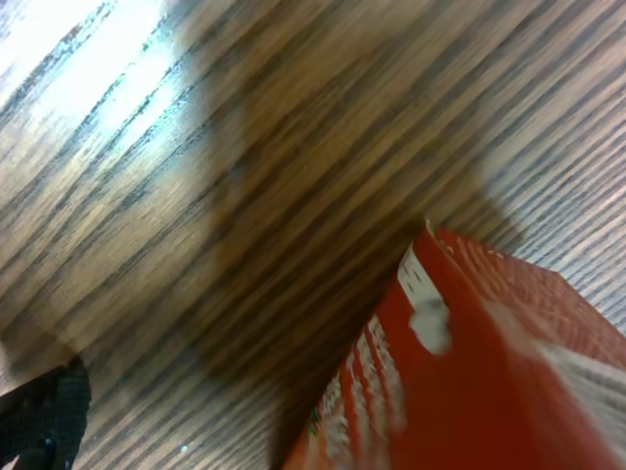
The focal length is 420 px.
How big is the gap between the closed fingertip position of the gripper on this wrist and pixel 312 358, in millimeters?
10

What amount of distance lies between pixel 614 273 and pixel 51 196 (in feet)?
0.385

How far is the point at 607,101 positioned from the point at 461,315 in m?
0.051

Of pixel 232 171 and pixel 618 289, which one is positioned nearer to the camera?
pixel 232 171

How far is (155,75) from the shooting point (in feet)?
0.222

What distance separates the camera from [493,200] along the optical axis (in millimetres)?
86

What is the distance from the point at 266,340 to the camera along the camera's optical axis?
93 mm

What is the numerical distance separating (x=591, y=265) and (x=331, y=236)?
2.28 inches

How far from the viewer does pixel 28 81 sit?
65mm

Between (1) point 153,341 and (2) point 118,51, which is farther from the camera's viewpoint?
(1) point 153,341

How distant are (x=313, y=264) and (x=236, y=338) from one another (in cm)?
2.4

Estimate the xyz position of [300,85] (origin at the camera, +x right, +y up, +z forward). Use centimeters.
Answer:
(-0.2, 2.5, 7.2)

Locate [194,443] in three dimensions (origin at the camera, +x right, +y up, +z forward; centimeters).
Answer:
(-3.0, -5.2, 10.4)

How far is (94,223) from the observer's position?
77 millimetres

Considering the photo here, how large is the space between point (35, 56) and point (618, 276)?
0.123 m

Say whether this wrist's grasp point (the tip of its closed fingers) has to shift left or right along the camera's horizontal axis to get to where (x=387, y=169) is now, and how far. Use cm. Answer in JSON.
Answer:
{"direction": "right", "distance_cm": 2.1}

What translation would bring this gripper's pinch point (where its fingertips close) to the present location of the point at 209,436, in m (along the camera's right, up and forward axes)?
(-0.019, -0.016, 0.009)

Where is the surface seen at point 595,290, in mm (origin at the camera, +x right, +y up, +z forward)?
(63, -12, 99)

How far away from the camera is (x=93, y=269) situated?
0.265ft

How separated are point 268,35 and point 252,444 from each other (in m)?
0.094

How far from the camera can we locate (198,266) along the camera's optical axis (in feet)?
0.274

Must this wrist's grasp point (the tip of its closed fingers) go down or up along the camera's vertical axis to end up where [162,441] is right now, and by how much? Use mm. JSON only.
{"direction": "down", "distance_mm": 17}

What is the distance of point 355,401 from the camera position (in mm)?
83

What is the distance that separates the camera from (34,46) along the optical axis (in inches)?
2.50
